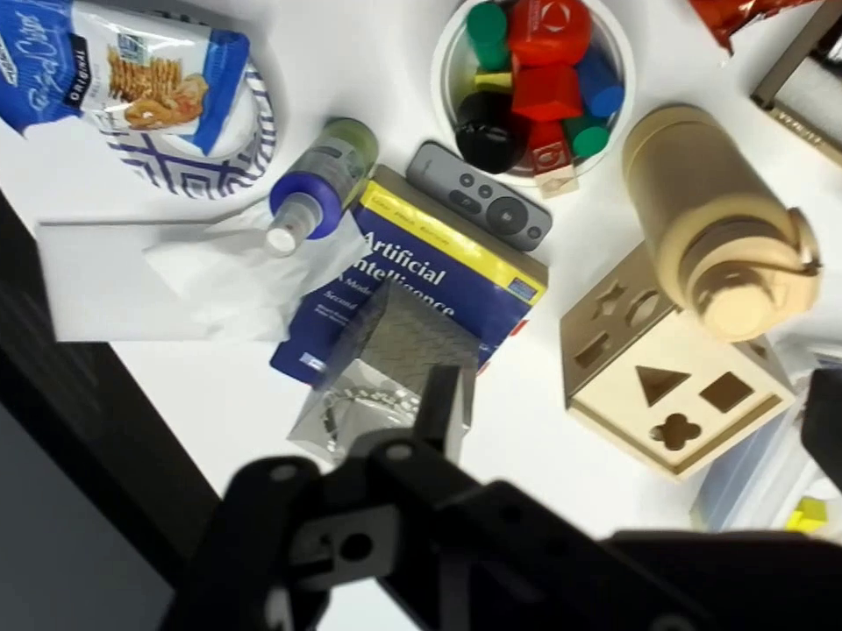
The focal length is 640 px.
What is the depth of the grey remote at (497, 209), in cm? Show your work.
Real size ~ 13.8 cm
Edge pixels: (414, 158), (543, 237)
Apparent size = sqrt((543 - 414)**2 + (237 - 158)**2) = 151 px
Distance = focal length * real size / apparent size = 640 * 13.8 / 151 = 58.5 cm
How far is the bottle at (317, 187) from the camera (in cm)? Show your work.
Real size ~ 4.5 cm
Edge pixels: (293, 166), (343, 210)
Apparent size = sqrt((343 - 293)**2 + (210 - 166)**2) = 67 px
Distance = focal length * real size / apparent size = 640 * 4.5 / 67 = 43.0 cm
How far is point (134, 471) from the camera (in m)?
2.004
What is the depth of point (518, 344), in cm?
68.3
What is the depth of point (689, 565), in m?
0.090
